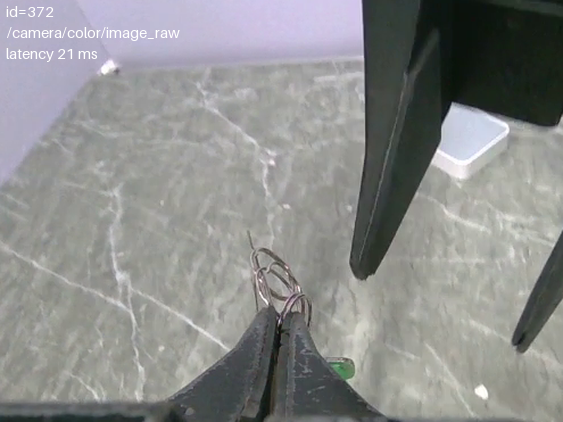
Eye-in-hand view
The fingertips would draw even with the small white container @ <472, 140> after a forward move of three hundred fourteen millimetres.
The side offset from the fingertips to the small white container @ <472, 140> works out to one hundred sixty-eight millimetres to the right.
